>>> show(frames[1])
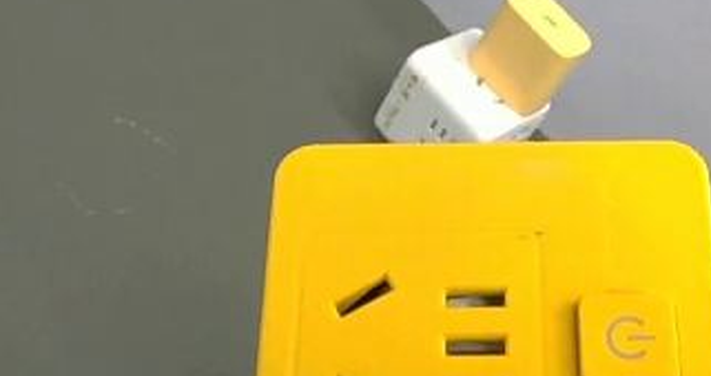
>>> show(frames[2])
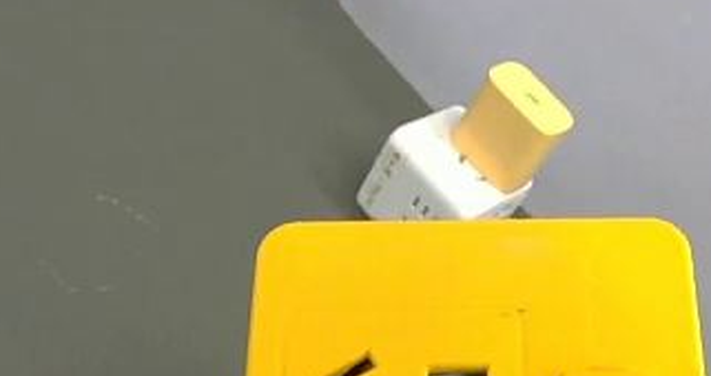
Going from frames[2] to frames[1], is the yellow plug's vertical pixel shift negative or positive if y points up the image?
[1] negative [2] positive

2

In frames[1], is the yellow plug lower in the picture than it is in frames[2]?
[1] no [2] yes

1

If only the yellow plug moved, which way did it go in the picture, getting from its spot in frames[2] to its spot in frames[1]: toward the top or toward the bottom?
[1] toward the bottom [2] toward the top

2

